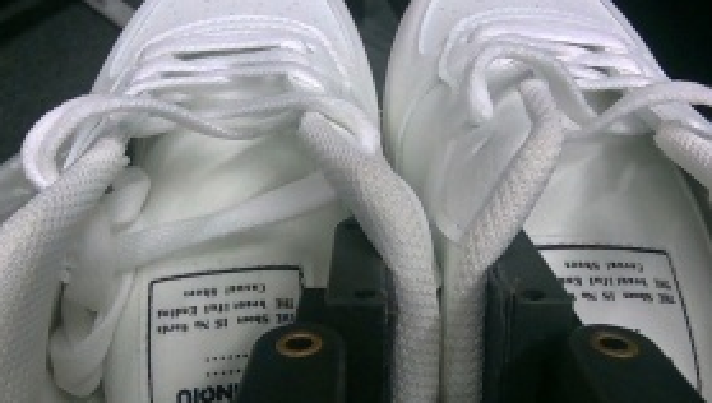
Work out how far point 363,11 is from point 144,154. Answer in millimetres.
About 1506 millimetres.
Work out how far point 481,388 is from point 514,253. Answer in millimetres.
About 23 millimetres.
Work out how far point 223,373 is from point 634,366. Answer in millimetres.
About 82 millimetres.
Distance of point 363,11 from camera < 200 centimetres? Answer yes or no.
yes
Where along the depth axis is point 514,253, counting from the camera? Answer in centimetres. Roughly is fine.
About 9 centimetres from the camera.
